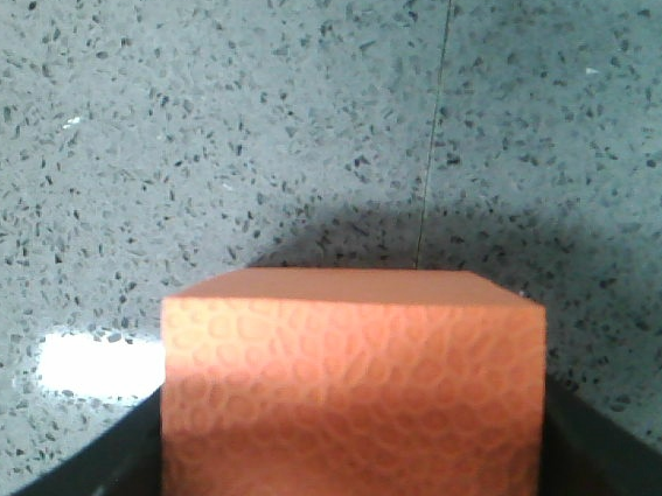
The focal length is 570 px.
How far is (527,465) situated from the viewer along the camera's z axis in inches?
3.49

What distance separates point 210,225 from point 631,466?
111 mm

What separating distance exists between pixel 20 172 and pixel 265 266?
0.07m

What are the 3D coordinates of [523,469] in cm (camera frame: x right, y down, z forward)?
(2.9, 3.4, 8.9)

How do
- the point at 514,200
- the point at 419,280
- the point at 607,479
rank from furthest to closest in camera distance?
the point at 514,200 > the point at 419,280 > the point at 607,479

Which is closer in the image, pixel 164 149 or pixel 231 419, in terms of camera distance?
pixel 231 419

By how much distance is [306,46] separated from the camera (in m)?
0.15

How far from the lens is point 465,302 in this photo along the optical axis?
91 mm

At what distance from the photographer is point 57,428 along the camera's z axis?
156mm

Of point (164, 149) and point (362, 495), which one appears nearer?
point (362, 495)

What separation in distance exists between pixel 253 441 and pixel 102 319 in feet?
0.27

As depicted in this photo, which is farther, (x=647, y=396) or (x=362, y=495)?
(x=647, y=396)

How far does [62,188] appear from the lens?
0.15 meters

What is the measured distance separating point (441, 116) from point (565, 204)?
40mm

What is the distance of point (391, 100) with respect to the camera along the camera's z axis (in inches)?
5.91

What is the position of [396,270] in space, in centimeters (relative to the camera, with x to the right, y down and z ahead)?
(1.7, 0.6, 15.1)

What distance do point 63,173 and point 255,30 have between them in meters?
0.06

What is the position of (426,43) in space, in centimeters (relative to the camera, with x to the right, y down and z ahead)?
(2.5, -5.3, 15.0)

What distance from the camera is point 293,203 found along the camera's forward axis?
5.97 inches

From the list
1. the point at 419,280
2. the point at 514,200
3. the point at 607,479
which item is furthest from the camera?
the point at 514,200

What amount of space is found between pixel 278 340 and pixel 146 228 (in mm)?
79

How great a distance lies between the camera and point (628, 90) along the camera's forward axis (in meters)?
0.15

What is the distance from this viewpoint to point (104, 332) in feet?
0.51
